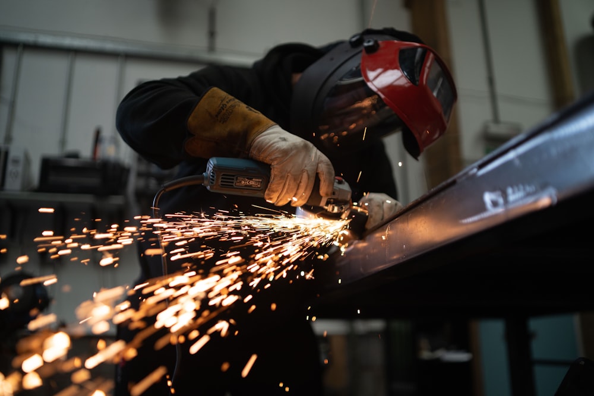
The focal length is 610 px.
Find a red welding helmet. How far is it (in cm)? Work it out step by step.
Position in the image: (373, 95)
Opposite edges: (291, 102), (454, 86)
Apparent size = √((454 − 291)² + (102 − 86)²) = 164 px
Real size ≈ 28.7 cm
Distance from the camera = focal length × real size / apparent size = 610 × 28.7 / 164 = 106.8 cm
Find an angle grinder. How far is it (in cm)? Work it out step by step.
Position in the image: (258, 185)
Opposite edges: (165, 183), (366, 212)
Apparent size = √((366 − 165)² + (212 − 183)²) = 203 px
Real size ≈ 30.9 cm
Distance from the camera = focal length × real size / apparent size = 610 × 30.9 / 203 = 92.9 cm
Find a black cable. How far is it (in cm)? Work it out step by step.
Position in the image: (167, 189)
Opposite edges: (163, 274), (185, 177)
Apparent size = √((185 − 163)² + (274 − 177)²) = 99 px
Real size ≈ 15.7 cm
Distance from the camera = focal length × real size / apparent size = 610 × 15.7 / 99 = 96.7 cm
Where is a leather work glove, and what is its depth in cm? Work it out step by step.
Position in the image: (258, 144)
Opposite edges: (193, 108), (331, 190)
Apparent size = √((331 − 193)² + (190 − 108)²) = 161 px
Real size ≈ 24.6 cm
Distance from the camera = focal length × real size / apparent size = 610 × 24.6 / 161 = 93.2 cm
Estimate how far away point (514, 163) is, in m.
0.586
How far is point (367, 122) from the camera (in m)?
1.094
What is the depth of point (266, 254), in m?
1.058
